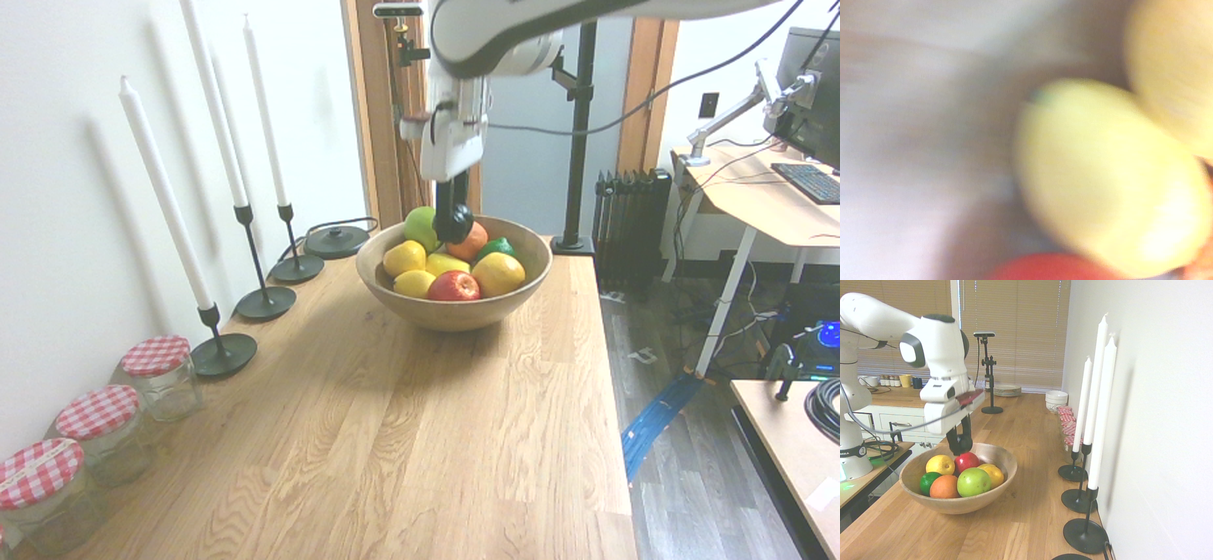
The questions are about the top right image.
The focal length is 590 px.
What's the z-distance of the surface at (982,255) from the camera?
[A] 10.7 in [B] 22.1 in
A
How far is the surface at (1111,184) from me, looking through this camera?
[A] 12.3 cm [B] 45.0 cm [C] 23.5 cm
C
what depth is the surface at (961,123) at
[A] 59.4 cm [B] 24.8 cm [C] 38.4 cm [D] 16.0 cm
B
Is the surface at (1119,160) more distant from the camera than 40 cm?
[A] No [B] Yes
A
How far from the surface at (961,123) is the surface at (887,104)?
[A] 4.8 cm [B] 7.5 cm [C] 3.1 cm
C
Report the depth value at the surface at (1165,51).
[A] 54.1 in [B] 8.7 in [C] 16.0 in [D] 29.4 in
B
